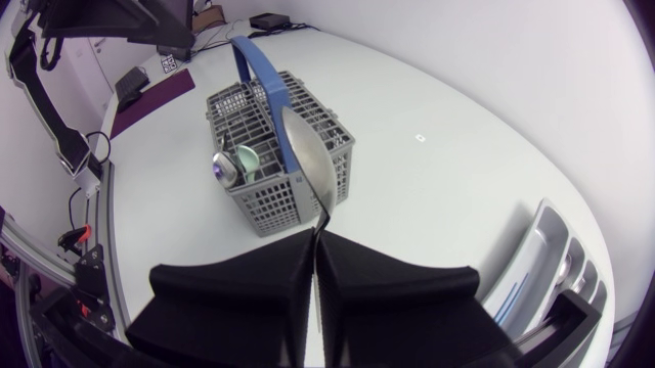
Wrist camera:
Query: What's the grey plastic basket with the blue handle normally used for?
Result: holding cutlery in a dishwasher
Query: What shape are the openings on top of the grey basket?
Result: roughly square, in a grid
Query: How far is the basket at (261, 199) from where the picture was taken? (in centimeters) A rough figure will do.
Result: 25
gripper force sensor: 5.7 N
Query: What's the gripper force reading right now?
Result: The gripper force sensor reads 5.7 N.
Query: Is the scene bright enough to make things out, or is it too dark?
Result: It's bright enough, with the white table and walls well lit.
